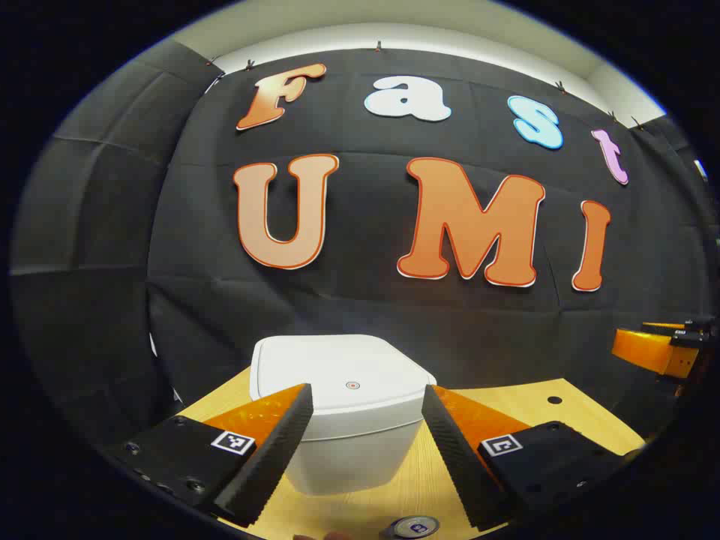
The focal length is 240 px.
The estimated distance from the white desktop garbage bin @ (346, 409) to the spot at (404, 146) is 609 millimetres.
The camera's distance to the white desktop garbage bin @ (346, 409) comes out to 200 millimetres.
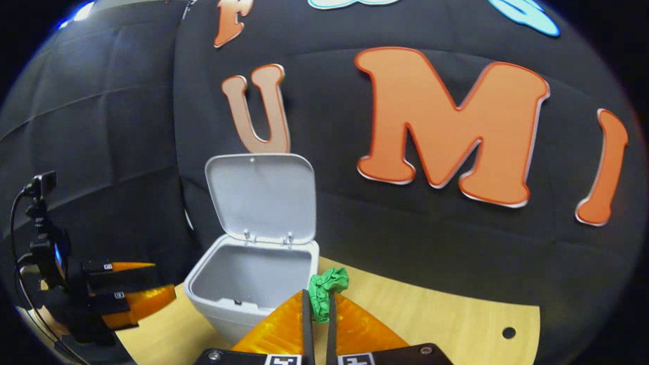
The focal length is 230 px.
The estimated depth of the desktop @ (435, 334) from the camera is 399 millimetres.
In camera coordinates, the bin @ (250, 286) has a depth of 479 millimetres.
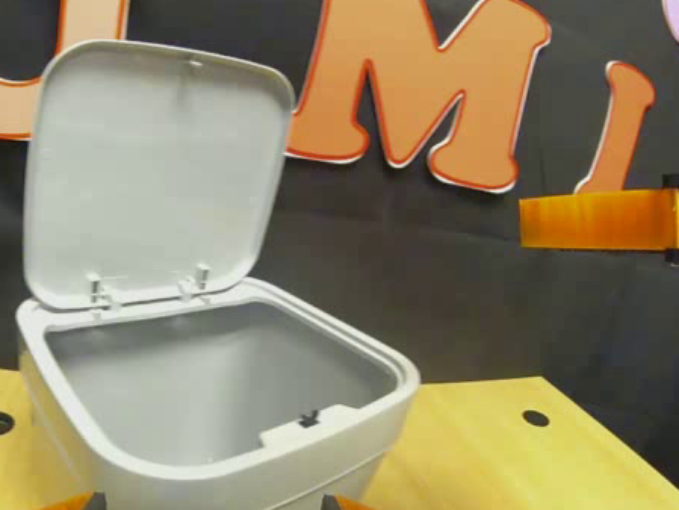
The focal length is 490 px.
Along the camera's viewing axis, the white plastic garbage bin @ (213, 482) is 182 millimetres out.
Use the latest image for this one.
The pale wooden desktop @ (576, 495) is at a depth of 571 millimetres.
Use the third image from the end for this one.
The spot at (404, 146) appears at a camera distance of 519 millimetres.
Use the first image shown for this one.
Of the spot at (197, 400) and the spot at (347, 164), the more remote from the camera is the spot at (197, 400).
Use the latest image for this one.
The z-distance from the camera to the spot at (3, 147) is 440 millimetres.
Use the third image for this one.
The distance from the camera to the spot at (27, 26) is 391 millimetres.
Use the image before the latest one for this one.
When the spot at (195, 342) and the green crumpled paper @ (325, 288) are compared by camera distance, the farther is the spot at (195, 342).
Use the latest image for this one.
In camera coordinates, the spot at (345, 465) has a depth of 256 millimetres.
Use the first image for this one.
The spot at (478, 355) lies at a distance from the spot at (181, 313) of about 921 millimetres.
